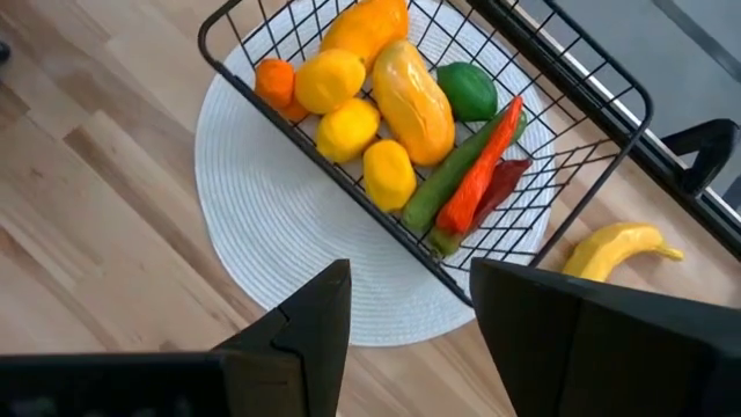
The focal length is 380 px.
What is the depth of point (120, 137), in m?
0.364
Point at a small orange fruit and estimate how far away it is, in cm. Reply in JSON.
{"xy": [276, 80], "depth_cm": 31.2}
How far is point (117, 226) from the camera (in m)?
0.351
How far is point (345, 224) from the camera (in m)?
0.377
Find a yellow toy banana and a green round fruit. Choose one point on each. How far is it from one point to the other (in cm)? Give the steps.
Yellow toy banana: at (613, 250), depth: about 36.9 cm
Green round fruit: at (470, 89), depth: about 36.0 cm
Offset in the image plane: about 21.2 cm
Depth offset = 36.9 - 36.0 = 0.9 cm
Straight-line distance = sqrt(offset in the image plane^2 + depth offset^2) = sqrt(21.2^2 + 0.9^2) = 21.2 cm
